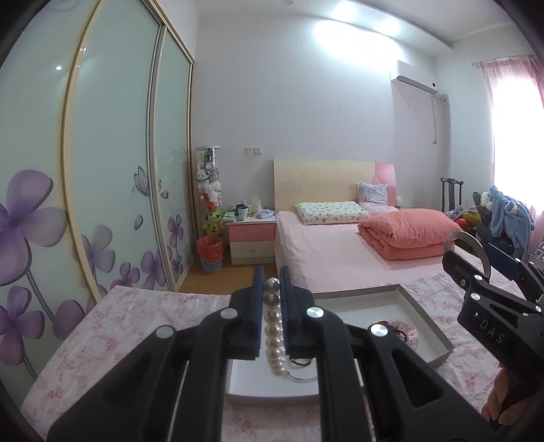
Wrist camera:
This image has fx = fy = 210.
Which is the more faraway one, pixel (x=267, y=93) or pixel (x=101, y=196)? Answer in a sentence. Given pixel (x=267, y=93) and pixel (x=101, y=196), the farther one from the lens is pixel (x=267, y=93).
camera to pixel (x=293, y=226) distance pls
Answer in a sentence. Seen from the camera, pixel (x=293, y=226) lies at a depth of 179 cm.
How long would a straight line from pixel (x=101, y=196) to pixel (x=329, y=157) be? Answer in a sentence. The vector from pixel (x=101, y=196) to pixel (x=329, y=157) has a length of 213 cm.
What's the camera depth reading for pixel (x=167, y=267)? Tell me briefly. The scene depth at pixel (x=167, y=267) is 145 cm.
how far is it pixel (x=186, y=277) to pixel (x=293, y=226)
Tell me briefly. The distance from pixel (x=186, y=277) to pixel (x=293, y=226) is 110 cm.
